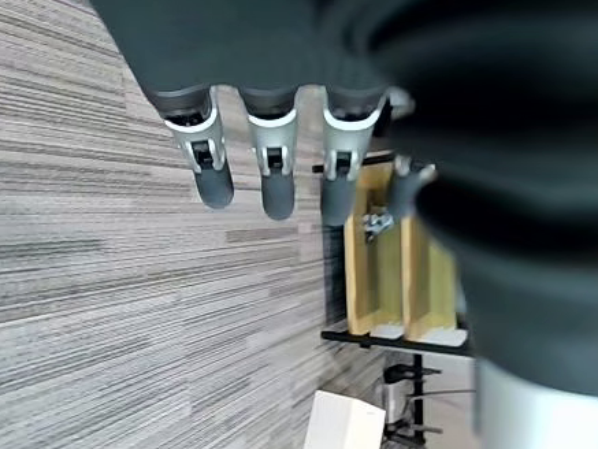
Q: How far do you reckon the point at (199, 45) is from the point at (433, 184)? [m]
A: 0.050 metres
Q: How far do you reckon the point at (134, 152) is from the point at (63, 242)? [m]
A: 0.203 metres
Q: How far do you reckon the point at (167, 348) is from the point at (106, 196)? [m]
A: 0.310 metres
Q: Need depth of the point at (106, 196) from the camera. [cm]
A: 76.0 centimetres
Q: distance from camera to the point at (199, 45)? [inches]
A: 3.4 inches
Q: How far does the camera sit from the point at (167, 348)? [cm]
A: 85.0 centimetres
